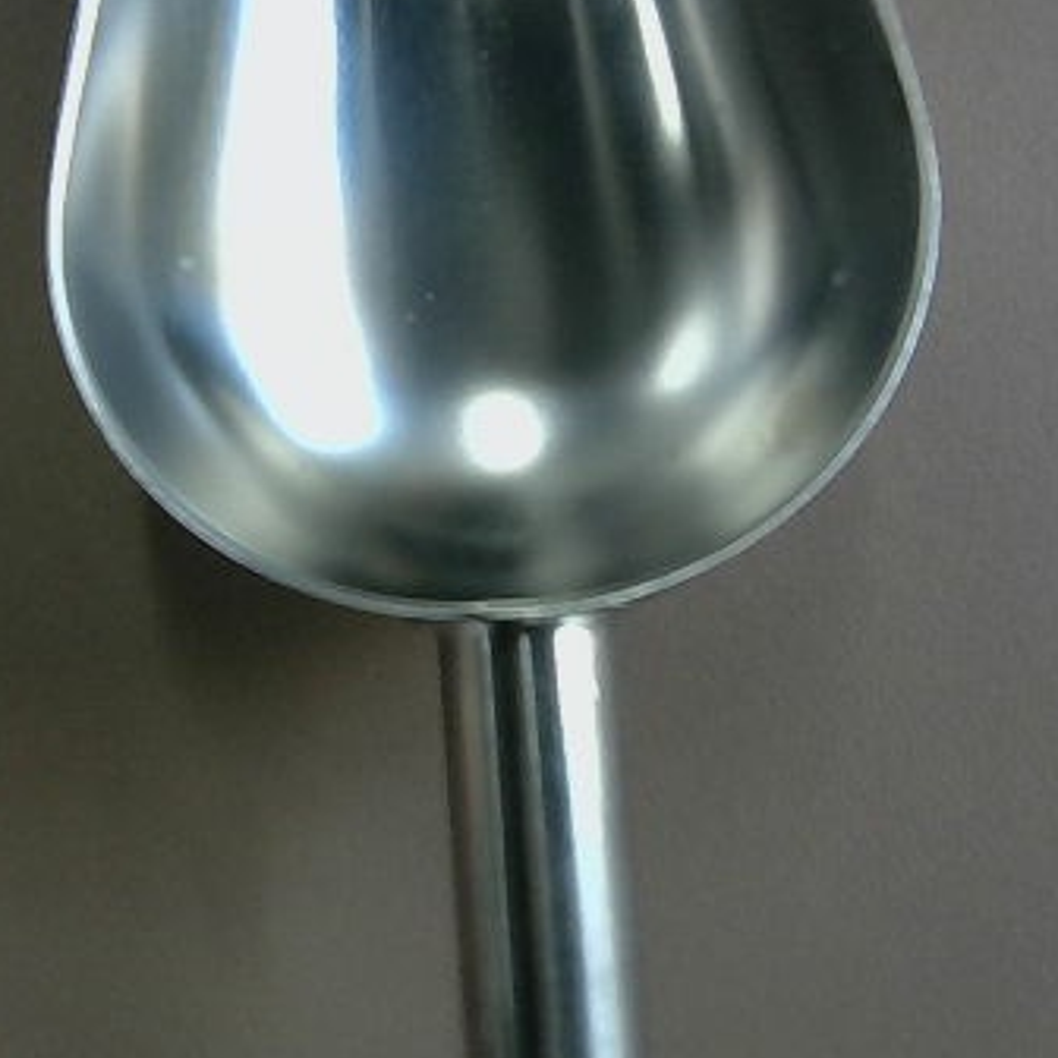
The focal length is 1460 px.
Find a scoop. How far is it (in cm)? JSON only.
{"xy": [495, 187], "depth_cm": 18.4}
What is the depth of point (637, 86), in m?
0.18
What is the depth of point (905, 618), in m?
0.19
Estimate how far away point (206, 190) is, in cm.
17.7
